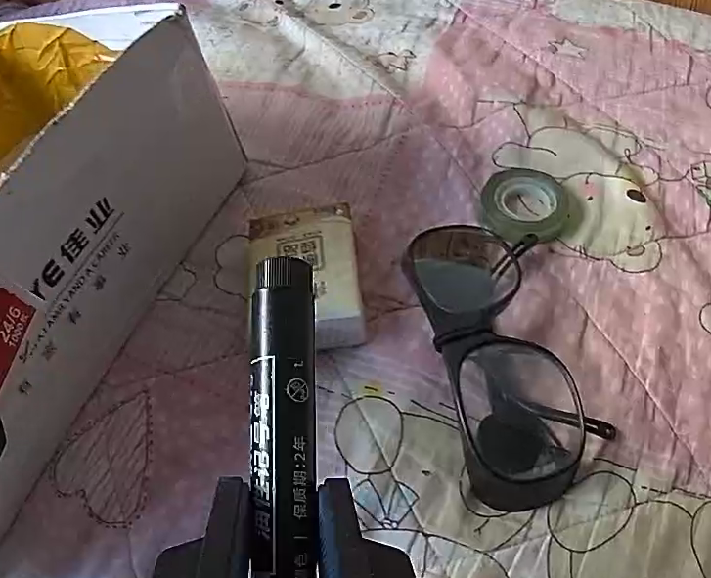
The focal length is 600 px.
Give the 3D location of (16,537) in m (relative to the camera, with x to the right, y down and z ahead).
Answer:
(-0.165, 0.121, 0.243)

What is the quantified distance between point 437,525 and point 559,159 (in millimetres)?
217

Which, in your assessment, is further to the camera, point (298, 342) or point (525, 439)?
point (525, 439)

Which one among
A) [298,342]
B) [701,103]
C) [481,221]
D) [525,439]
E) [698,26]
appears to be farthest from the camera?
[698,26]

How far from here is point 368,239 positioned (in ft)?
1.047

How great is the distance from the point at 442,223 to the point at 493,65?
156mm

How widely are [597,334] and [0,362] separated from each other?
24.3 centimetres

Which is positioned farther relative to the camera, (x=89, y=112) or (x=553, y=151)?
(x=553, y=151)

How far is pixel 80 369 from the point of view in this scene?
0.275 metres

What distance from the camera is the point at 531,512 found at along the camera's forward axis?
0.730ft

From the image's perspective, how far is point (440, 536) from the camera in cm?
22.1

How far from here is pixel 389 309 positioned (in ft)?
0.953

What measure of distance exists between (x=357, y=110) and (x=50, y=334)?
24.1 centimetres

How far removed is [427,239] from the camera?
30.2 centimetres

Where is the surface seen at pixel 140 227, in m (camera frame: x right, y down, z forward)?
(-0.107, -0.032, 0.288)

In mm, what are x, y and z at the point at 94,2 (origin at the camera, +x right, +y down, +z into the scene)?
(-281, -331, 579)

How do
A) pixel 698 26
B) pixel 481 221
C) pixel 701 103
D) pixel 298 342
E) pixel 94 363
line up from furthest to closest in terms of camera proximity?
1. pixel 698 26
2. pixel 701 103
3. pixel 481 221
4. pixel 94 363
5. pixel 298 342

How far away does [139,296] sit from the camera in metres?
0.304

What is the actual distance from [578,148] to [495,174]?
0.190 feet

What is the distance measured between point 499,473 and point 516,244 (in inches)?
4.77

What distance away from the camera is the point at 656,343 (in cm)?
25.7

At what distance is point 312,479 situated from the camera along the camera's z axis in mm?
116

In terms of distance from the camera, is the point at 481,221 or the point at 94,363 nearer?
the point at 94,363
